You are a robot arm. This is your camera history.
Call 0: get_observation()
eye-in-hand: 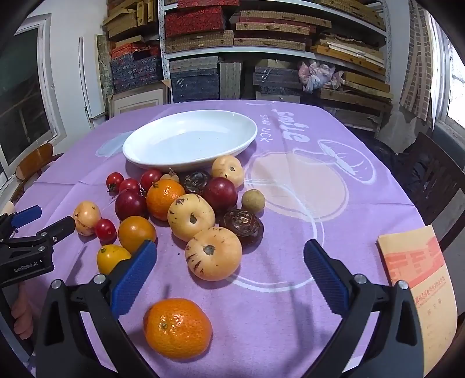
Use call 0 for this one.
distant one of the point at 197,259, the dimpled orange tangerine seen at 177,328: the point at 197,259
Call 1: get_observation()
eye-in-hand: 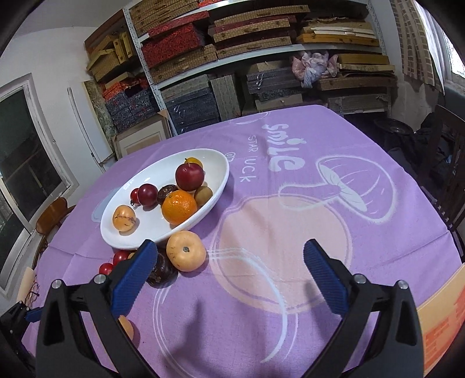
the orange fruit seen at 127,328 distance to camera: 4.7 inches
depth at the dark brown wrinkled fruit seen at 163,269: 6.9 inches
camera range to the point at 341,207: 7.5 inches
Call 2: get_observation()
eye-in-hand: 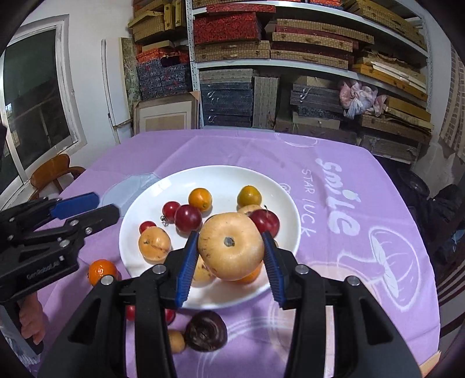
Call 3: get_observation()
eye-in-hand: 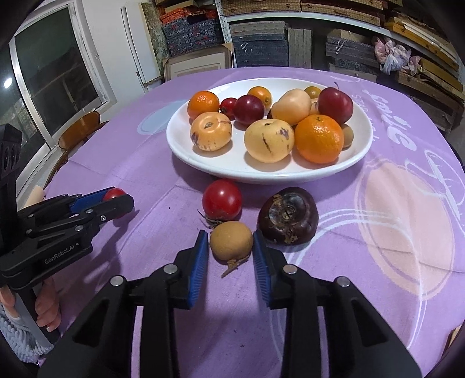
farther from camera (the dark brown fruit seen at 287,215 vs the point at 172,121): the point at 172,121
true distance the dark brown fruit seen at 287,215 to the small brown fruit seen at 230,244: 1.7 inches
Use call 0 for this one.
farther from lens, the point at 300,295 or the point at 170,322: the point at 300,295
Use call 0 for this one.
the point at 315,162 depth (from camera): 11.3 inches
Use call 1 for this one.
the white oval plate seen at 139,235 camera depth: 9.7 inches
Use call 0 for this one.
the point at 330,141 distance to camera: 14.1 inches
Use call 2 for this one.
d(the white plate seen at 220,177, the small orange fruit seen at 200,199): 3.4 inches
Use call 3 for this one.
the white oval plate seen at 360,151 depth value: 4.8 inches
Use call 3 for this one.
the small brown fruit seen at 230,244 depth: 4.3 inches
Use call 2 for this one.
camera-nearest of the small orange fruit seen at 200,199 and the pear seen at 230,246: the pear
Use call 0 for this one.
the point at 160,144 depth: 13.2 inches
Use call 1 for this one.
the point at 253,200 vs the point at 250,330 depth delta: 5.1 inches
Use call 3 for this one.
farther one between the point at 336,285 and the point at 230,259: the point at 230,259
